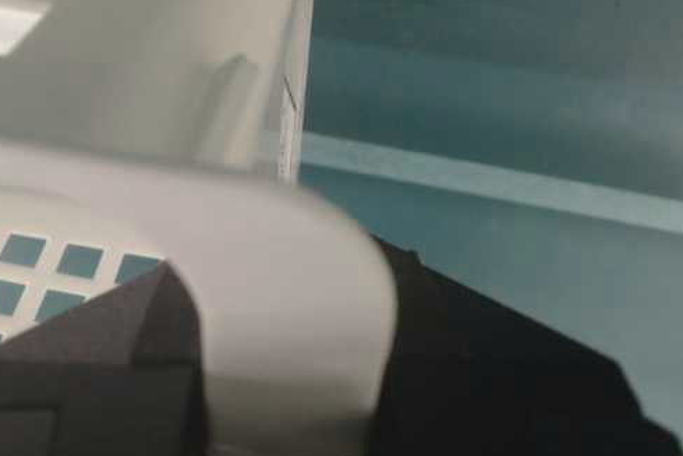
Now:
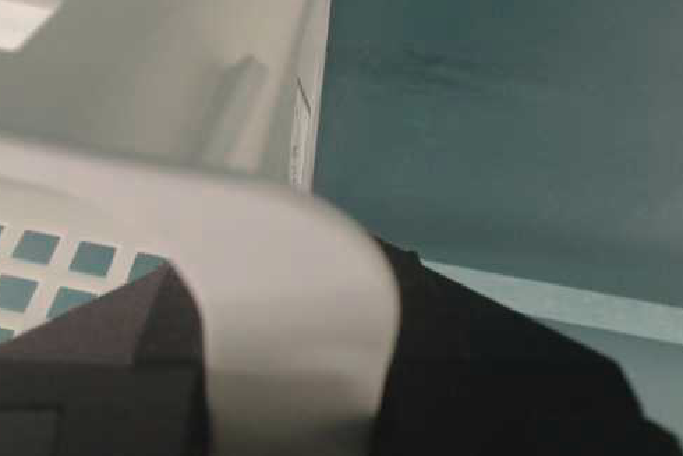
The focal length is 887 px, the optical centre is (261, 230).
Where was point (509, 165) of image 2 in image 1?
[472, 70]
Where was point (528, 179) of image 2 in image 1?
[487, 81]
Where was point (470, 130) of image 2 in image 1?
[443, 42]
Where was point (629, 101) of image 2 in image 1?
[562, 16]
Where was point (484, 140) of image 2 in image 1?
[453, 49]
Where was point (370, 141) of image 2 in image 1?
[365, 52]
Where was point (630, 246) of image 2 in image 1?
[565, 135]
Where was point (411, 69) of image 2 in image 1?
out of view
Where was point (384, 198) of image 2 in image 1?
[375, 100]
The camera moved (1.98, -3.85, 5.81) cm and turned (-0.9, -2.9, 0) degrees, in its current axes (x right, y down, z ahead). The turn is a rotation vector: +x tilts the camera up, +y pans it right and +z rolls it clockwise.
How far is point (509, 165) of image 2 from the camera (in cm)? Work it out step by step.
Same point in image 1: (472, 70)
Lens distortion: small
With the camera's turn undone = (472, 70) rotated by (0.9, 2.9, 0) degrees = (521, 53)
Disparity in y = 53 - 165 = -112 px
Pixels from centre = 53 - 230 = -177 px
Depth = (focal length * move down - pixels from centre * move ahead) / disparity = (887 * (-3.85) - (-177) * 5.81) / (-112) = (-3414.95 - (-1028.37)) / (-112) = -2386.58 / (-112) = 21.3 cm
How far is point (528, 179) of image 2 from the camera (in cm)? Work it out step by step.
Same point in image 1: (487, 81)
Lens distortion: small
With the camera's turn undone = (487, 81) rotated by (0.9, 2.9, 0) degrees = (536, 64)
Disparity in y = 64 - 179 = -115 px
Pixels from centre = 64 - 230 = -166 px
Depth = (focal length * move down - pixels from centre * move ahead) / disparity = (887 * (-3.85) - (-166) * 5.81) / (-115) = (-3414.95 - (-964.46)) / (-115) = -2450.49 / (-115) = 21.3 cm
